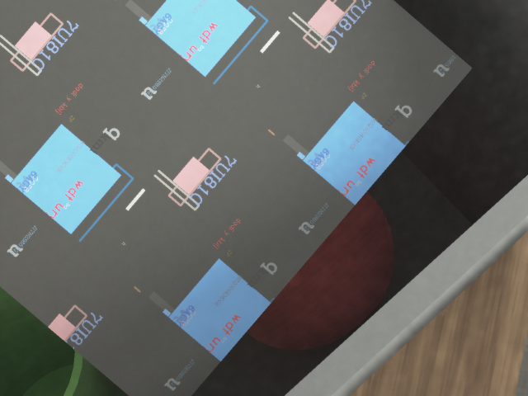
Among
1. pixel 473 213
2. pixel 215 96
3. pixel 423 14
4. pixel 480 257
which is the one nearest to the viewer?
pixel 480 257

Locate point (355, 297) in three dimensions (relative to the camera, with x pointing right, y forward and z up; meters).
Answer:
(0.038, 0.466, -0.041)

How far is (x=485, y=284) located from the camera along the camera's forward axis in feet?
1.772

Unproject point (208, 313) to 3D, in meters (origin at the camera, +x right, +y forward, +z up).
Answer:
(-0.018, 0.362, -0.036)

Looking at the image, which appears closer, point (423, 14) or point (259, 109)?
point (259, 109)

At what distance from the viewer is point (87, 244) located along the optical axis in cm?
36.2

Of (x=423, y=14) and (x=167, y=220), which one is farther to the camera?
(x=423, y=14)

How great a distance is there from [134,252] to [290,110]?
2.63 inches

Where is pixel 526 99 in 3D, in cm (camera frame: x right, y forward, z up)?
(9.4, 40.8, 3.5)

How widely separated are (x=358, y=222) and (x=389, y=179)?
0.287ft

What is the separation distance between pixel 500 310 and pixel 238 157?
0.222 meters

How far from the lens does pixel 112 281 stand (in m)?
0.362

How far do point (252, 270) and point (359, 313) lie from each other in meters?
0.122

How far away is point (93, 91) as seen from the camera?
361 millimetres

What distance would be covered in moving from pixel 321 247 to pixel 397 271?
9.1cm

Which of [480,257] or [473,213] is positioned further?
[473,213]

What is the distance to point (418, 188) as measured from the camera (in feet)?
1.802

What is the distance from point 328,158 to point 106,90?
7.3 centimetres

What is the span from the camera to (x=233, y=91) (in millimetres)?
361

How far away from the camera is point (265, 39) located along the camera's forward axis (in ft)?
1.182

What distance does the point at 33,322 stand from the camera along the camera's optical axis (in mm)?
431

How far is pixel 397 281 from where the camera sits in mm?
537

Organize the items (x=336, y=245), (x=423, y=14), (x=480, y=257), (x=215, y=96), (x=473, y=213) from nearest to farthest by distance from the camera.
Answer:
(x=480, y=257)
(x=215, y=96)
(x=423, y=14)
(x=336, y=245)
(x=473, y=213)
